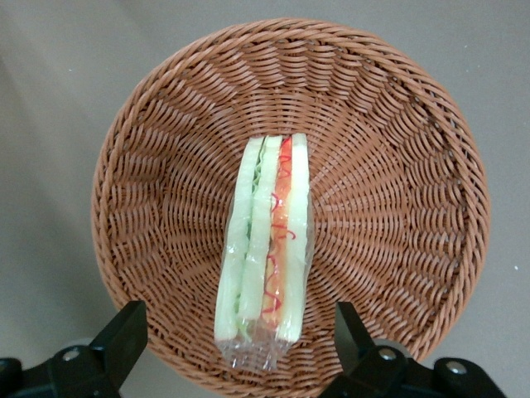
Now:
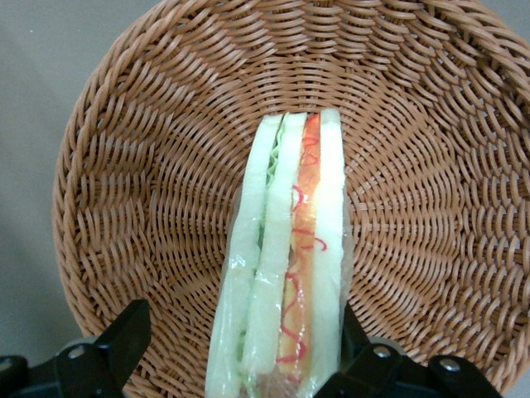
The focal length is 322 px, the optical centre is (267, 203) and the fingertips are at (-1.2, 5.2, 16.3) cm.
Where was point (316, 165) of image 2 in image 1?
[289, 177]
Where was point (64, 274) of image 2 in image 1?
[100, 259]
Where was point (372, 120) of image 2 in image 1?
[335, 140]
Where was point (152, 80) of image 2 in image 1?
[164, 112]
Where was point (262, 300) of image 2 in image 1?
[250, 273]
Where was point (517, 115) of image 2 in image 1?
[439, 140]
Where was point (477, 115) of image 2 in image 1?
[415, 137]
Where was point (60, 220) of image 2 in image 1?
[96, 218]
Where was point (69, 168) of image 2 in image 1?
[103, 180]
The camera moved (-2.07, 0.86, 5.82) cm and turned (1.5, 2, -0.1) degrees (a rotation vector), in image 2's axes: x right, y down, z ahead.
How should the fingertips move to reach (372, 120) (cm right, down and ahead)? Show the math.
Same point in image 1: (335, 140)
Lens distortion: small
With the camera's turn undone = (335, 140) rotated by (-1.5, -2, 0.1) degrees = (323, 149)
Parallax in x = 323 - 372 = -49 px
Pixels from centre = 323 - 267 = 56 px
Depth = (focal length × move right - pixels from centre × move ahead) / parallax = (322 × (-2.07) - 56 × 5.82) / (-49) = (-666.54 - 325.92) / (-49) = -992.46 / (-49) = 20.3 cm
Right of the camera = (x - centre x) × depth / focal length = (372 - 267) × 20.3 / 322 = 6.6 cm
Down from the camera = (y - centre y) × depth / focal length = (120 - 203) × 20.3 / 322 = -5.2 cm
From the fingertips = (right, down, depth) - fingertips = (6.6, -5.2, 20.3) - (-1.2, 5.2, 16.3) = (7.8, -10.4, 4.0) cm
Between the fingers? no
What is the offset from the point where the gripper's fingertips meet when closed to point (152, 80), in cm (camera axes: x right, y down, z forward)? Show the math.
Same point in image 1: (164, 112)
Lens distortion: small
With the camera's turn undone = (164, 112) rotated by (-1.5, -2, 0.1) degrees = (152, 120)
Parallax in y = 120 - 80 = 40 px
Pixels from centre = 120 - 203 = -83 px
Depth = (focal length × move down - pixels from centre × move ahead) / parallax = (322 × 0.86 - (-83) × 5.82) / 40 = (276.92 - (-483.06)) / 40 = 759.98 / 40 = 19.0 cm
Right of the camera = (x - centre x) × depth / focal length = (152 - 267) × 19.0 / 322 = -6.8 cm
Down from the camera = (y - centre y) × depth / focal length = (80 - 203) × 19.0 / 322 = -7.3 cm
From the fingertips = (right, down, depth) - fingertips = (-6.8, -7.3, 19.0) - (-1.2, 5.2, 16.3) = (-5.6, -12.5, 2.7) cm
Between the fingers? no
